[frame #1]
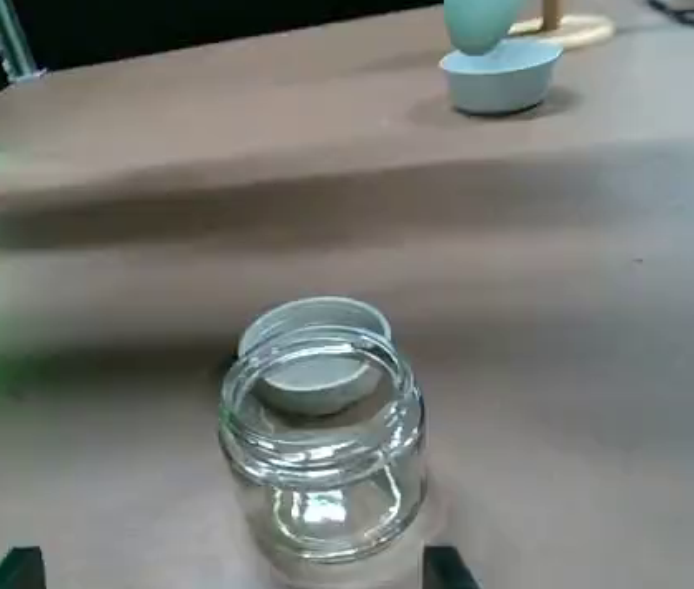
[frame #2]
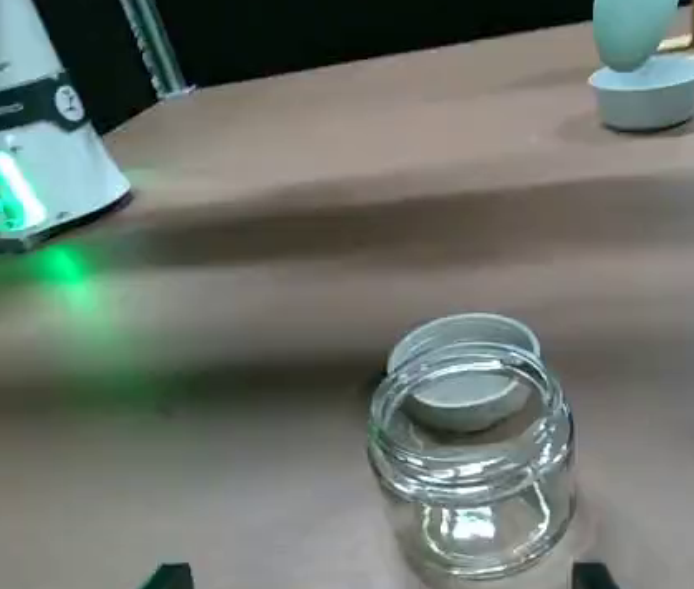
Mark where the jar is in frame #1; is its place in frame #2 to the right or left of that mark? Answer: right
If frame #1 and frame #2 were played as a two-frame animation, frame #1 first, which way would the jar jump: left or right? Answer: right
